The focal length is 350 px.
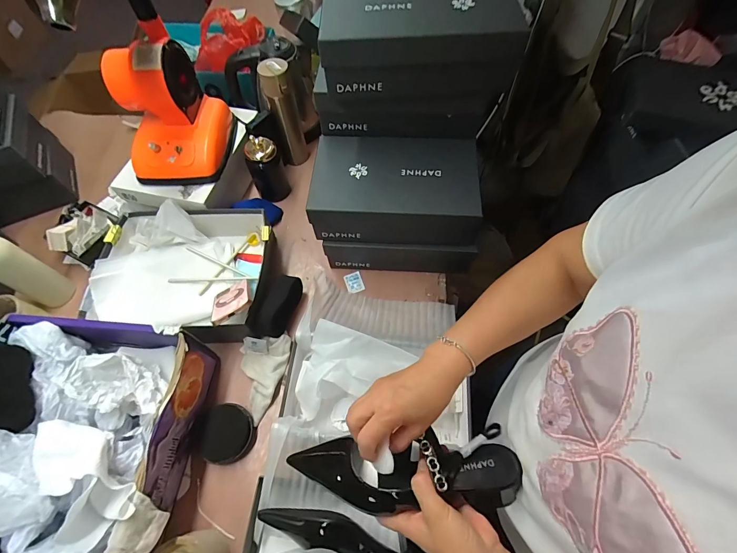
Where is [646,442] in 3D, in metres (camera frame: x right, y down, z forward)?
(0.180, 0.108, 0.227)

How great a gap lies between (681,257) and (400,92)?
1.550ft

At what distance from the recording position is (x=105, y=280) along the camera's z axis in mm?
663

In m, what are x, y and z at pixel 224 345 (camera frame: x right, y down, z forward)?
(-0.285, 0.138, 0.693)

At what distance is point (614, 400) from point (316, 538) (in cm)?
44.1

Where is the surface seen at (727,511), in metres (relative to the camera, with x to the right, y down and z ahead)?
(0.186, 0.122, 0.182)

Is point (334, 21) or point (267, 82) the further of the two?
point (267, 82)

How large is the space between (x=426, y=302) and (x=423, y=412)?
1.202ft

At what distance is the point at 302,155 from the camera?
0.900 m

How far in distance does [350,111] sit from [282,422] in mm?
528

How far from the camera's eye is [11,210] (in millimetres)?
794

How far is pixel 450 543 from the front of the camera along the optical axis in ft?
1.071

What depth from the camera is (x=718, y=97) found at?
2.196 feet

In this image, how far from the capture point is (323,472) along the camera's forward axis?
0.412 m

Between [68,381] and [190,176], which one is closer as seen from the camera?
[68,381]

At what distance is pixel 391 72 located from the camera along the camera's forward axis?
536mm

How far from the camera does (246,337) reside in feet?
2.107

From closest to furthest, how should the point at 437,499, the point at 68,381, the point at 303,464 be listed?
the point at 437,499
the point at 303,464
the point at 68,381

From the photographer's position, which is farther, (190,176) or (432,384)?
(190,176)

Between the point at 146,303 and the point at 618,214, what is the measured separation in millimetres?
754

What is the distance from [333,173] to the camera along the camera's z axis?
0.622 meters

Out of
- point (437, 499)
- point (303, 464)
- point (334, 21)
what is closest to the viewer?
point (437, 499)

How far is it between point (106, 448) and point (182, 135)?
0.562 m
